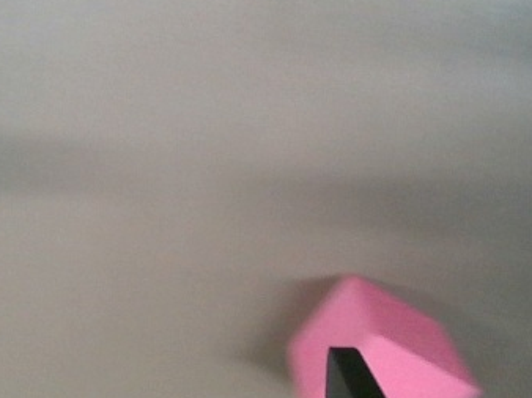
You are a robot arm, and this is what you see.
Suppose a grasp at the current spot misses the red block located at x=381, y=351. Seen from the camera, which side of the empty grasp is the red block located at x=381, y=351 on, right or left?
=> right
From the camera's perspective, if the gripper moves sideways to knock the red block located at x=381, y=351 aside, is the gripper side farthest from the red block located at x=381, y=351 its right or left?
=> left
